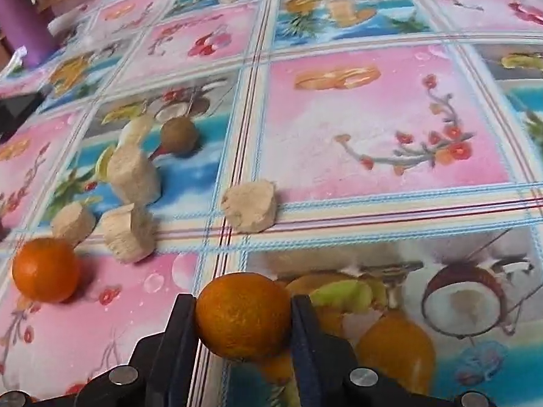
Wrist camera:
Q1. Looking at this photo, what's the depth of the gripped orange?
A1. 0.104 metres

Q2. How wide must the gripper open to fit around the gripped orange?
A2. 0.029 metres

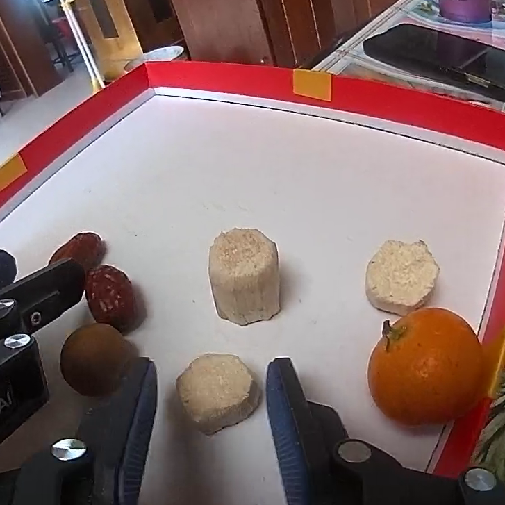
Q3. Looking at this photo, what's the depth of the black phone?
A3. 0.241 metres

Q4. How wide must the gripper open to fit around the beige chunk?
A4. 0.024 metres

